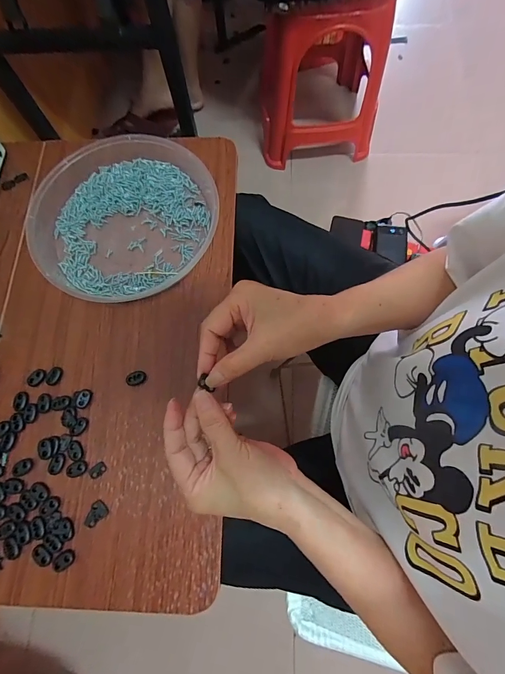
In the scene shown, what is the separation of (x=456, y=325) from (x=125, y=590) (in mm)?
387

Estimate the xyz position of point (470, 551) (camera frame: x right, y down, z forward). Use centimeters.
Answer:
(13.0, 12.8, 20.4)

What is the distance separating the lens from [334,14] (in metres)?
0.745

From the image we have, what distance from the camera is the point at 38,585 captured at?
33.6cm

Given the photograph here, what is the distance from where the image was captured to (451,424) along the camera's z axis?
0.238 metres

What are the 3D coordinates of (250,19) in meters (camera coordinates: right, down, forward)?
(-0.010, -1.272, 1.377)

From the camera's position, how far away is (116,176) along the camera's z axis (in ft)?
1.547

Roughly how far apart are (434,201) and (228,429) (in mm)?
1289

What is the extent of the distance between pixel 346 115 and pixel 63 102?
97.9 cm

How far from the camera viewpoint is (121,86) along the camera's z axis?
3.697 ft

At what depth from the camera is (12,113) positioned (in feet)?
2.707

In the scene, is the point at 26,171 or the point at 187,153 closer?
the point at 187,153

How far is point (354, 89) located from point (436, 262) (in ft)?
3.778

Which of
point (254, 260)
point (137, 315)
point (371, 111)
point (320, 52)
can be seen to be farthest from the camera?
point (320, 52)

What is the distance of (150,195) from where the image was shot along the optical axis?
0.461m

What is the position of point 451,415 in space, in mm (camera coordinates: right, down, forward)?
(139, 55, 239)

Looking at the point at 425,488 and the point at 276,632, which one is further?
the point at 276,632

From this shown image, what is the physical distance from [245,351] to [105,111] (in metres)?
1.314

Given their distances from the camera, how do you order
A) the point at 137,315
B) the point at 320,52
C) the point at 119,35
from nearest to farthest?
the point at 137,315
the point at 119,35
the point at 320,52

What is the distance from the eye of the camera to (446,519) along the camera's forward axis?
8.69 inches

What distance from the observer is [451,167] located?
116.3 centimetres

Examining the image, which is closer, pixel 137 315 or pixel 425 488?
pixel 425 488

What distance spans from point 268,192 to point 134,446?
3.378 ft
